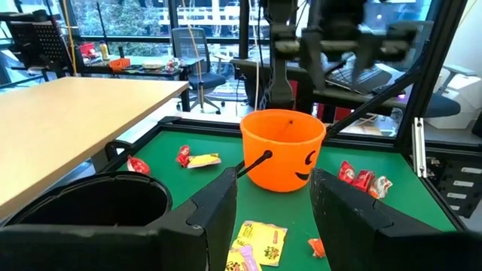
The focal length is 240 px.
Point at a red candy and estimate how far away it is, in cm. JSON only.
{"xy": [347, 169], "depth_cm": 56.0}
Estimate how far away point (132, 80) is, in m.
1.289
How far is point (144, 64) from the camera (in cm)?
208.4
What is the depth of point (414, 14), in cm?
286.0
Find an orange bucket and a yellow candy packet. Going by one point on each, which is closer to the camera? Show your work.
Orange bucket: at (285, 132), depth: about 59.8 cm
Yellow candy packet: at (263, 235), depth: about 41.1 cm
Compare the depths: 41.1 < 59.8
Closer: yellow candy packet
